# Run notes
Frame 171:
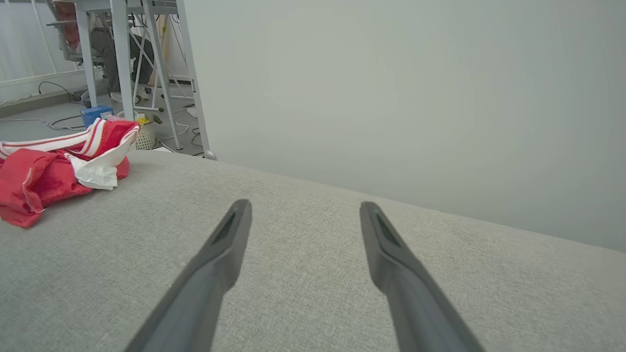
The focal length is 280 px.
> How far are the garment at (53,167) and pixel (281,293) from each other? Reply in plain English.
roughly 34.3 cm
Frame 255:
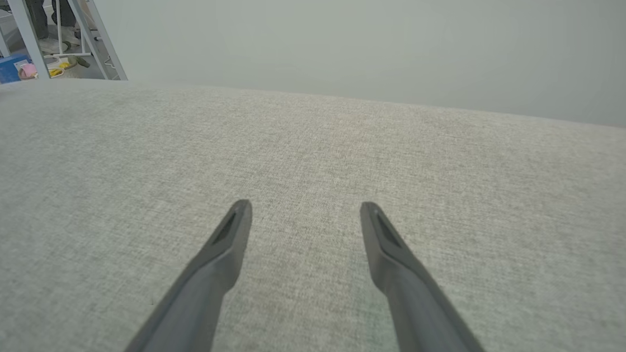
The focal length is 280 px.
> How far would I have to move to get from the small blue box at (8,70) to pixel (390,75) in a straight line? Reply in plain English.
Looks like 160.3 cm.
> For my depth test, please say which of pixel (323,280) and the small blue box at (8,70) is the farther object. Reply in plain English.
Probably the small blue box at (8,70).
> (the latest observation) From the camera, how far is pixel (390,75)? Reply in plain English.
The camera is 42.1 cm from pixel (390,75).
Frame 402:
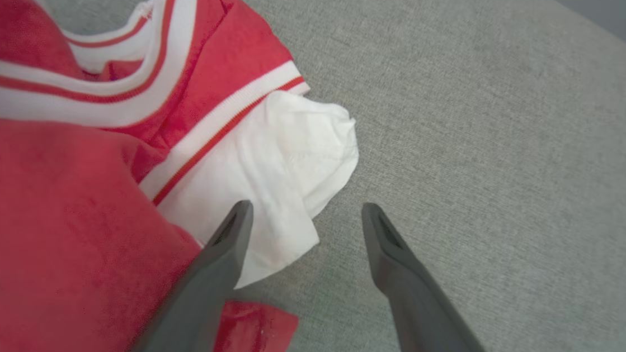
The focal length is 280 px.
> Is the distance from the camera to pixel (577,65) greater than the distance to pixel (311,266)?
Yes.
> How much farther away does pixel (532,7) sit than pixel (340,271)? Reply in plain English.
Something like 3.8 cm.
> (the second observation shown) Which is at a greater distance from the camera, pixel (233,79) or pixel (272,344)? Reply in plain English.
Farther: pixel (233,79)
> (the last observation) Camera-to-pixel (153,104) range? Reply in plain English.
The camera is 11.4 cm from pixel (153,104).
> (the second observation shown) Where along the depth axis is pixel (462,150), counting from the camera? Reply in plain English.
About 18.1 cm from the camera.
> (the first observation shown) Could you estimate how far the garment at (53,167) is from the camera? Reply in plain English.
Around 32.8 cm.
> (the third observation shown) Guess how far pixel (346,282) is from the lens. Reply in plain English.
Looks like 12.9 cm.
